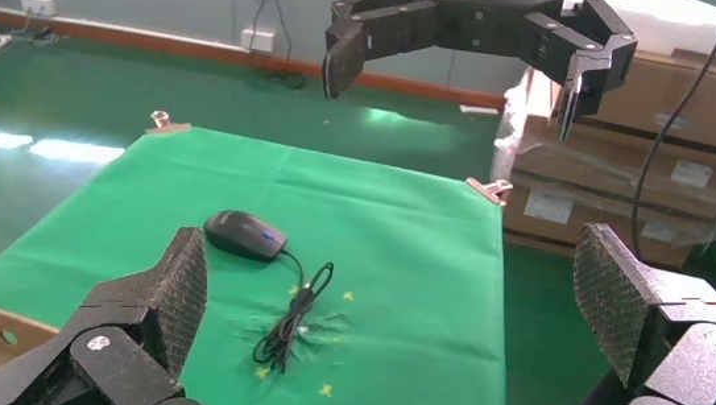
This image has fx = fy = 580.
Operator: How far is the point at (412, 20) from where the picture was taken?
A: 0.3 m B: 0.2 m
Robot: A
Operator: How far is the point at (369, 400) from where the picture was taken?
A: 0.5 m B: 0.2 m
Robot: A
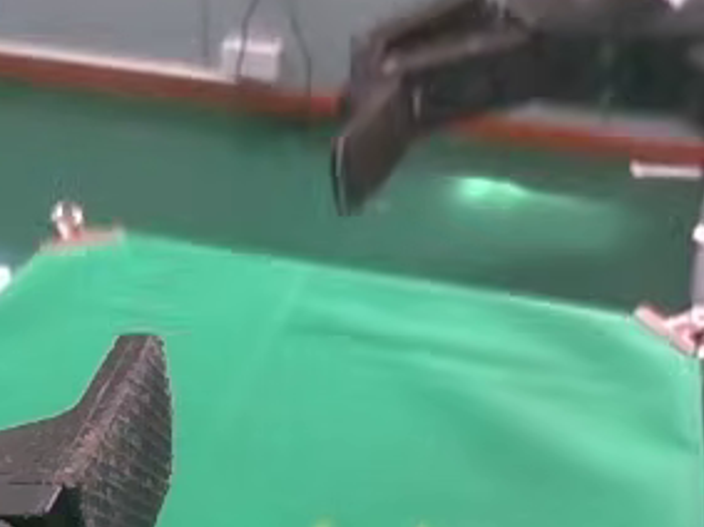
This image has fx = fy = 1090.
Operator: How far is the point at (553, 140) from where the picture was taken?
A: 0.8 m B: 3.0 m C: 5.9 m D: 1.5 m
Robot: B
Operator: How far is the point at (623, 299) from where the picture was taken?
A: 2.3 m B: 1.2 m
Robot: A
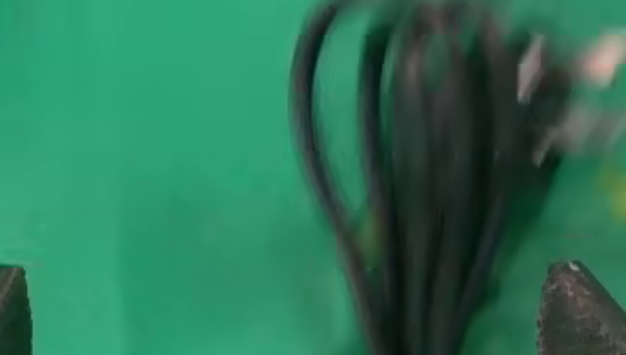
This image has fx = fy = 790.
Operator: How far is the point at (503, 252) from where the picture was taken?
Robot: 0.2 m
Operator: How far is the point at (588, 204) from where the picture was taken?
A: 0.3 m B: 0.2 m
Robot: B
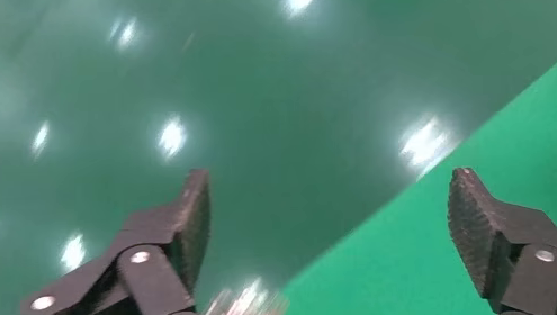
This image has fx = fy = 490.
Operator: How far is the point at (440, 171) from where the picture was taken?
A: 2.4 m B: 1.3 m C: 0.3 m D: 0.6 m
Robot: C
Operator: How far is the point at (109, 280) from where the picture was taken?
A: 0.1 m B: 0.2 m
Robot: A
